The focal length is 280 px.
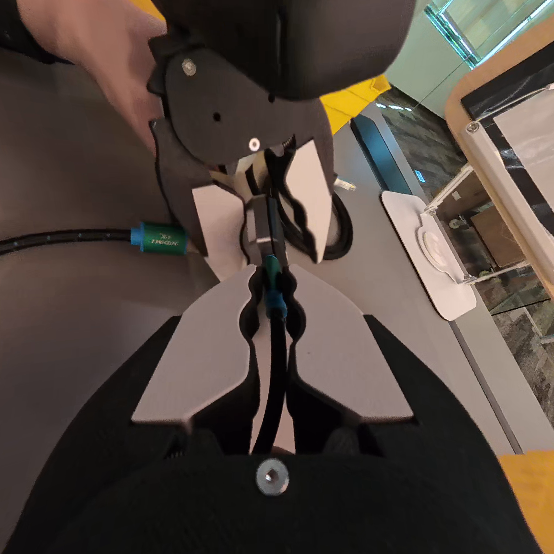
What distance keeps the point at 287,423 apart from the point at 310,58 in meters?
0.21

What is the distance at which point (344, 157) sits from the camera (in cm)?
43.4

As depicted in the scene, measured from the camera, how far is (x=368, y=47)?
0.232ft

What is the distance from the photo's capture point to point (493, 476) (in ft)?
0.17

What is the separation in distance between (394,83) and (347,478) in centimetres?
497.9

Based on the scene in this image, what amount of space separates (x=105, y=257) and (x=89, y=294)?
0.087 feet

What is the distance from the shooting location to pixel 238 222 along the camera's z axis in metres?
0.17

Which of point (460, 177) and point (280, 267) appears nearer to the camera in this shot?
point (280, 267)

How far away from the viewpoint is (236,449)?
0.559 feet

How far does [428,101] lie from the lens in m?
4.55

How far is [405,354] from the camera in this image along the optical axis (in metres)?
0.08

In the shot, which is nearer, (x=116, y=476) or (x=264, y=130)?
(x=116, y=476)

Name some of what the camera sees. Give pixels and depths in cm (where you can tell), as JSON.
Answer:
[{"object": "green hdmi plug", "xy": [273, 287], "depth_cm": 13.2}, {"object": "black braided cable", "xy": [35, 239]}]

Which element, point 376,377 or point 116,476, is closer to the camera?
point 116,476

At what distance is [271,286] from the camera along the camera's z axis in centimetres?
13.3

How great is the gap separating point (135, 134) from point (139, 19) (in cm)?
9.6

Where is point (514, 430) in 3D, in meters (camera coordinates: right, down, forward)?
(0.331, 0.214, 0.381)

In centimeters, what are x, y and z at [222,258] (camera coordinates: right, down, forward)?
(-3.4, -1.1, 17.2)
